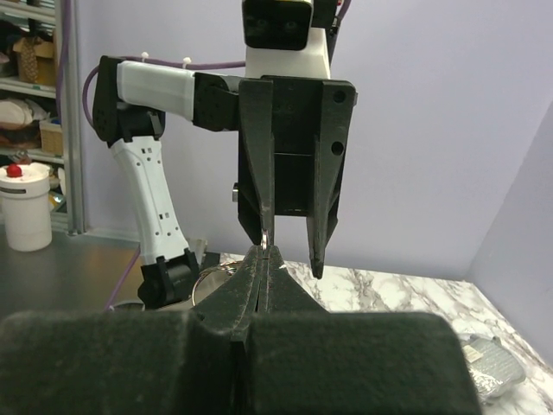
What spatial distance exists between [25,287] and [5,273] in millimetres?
59

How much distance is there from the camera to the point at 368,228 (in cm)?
88.7

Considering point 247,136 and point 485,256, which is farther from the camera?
point 485,256

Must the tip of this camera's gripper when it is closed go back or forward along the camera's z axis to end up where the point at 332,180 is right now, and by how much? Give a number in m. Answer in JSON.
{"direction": "forward", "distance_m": 0.059}

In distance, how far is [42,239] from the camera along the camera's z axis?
27.64 inches

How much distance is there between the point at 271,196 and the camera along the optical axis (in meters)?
0.20

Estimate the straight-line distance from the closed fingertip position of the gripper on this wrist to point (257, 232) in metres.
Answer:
0.08

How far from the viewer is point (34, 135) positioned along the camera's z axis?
200.3cm

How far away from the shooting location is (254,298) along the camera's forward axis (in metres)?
0.09

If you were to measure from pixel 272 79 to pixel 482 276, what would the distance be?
0.94 metres

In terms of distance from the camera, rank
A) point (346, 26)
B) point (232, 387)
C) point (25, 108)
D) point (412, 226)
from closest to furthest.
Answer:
point (232, 387)
point (346, 26)
point (412, 226)
point (25, 108)

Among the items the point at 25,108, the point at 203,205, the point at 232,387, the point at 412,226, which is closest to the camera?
the point at 232,387

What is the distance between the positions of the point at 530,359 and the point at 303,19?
841 mm

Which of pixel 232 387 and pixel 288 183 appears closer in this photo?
pixel 232 387

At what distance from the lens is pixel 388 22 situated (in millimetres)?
686

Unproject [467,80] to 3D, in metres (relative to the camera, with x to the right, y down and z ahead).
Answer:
(0.421, -0.287, 0.751)

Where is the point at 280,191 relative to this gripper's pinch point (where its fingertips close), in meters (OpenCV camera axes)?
(0.007, -0.033, 0.102)

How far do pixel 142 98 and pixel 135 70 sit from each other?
3.5 cm

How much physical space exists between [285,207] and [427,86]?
648 millimetres

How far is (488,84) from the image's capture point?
0.76m

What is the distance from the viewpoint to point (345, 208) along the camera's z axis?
0.86 m

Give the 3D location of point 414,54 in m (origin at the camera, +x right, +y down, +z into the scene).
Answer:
(0.289, -0.329, 0.717)

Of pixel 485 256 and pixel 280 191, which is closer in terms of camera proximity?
pixel 280 191

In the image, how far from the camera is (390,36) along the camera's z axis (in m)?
0.70

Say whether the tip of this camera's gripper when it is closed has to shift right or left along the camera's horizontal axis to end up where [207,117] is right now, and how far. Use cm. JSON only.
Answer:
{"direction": "left", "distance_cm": 6.9}

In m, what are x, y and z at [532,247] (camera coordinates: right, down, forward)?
(0.600, 0.091, 0.792)

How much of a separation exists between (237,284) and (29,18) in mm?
2491
